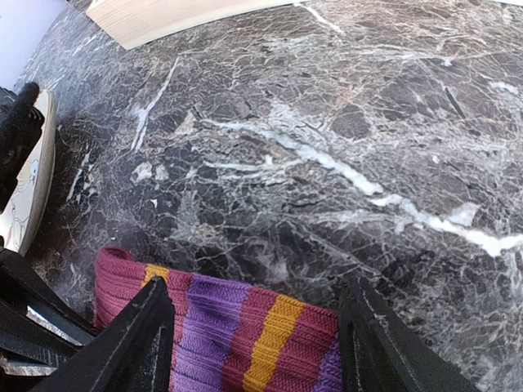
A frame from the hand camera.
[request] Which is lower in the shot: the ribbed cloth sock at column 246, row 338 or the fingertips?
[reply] the ribbed cloth sock at column 246, row 338
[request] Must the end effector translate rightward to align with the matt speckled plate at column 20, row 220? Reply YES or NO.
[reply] NO
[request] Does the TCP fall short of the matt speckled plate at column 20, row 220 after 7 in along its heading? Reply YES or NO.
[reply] NO
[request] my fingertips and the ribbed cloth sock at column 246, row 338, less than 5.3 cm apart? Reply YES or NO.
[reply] YES
